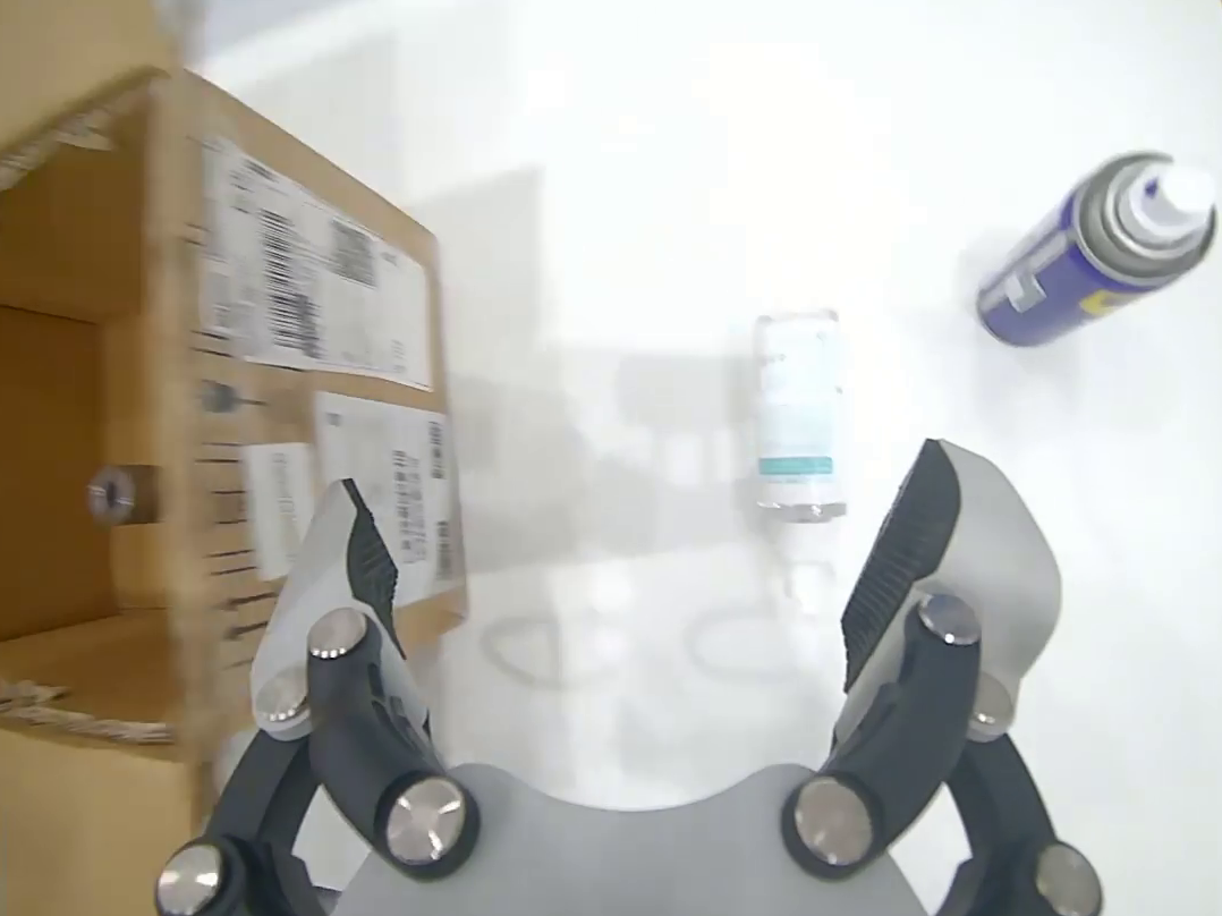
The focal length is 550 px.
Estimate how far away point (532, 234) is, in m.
0.318
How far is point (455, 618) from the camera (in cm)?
30.6
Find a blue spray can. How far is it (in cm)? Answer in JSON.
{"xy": [1095, 265], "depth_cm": 16.9}
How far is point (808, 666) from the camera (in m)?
0.270
